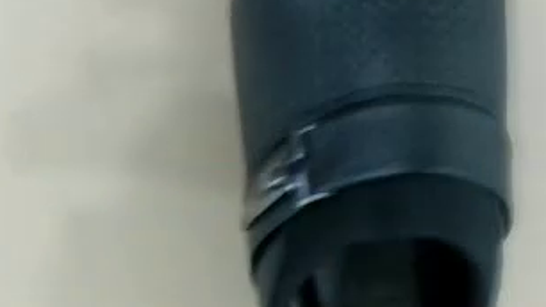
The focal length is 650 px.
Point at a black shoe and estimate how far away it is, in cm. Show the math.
Position in the image: (370, 31)
Edges: (245, 144), (505, 136)
Apparent size = √((505 - 245)² + (144 - 136)²) = 260 px
True size ≈ 8.0 cm
Depth = focal length · true size / apparent size = 650 · 8.0 / 260 = 20.0 cm
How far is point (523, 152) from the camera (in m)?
0.258
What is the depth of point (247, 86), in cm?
21.0
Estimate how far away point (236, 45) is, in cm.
21.8
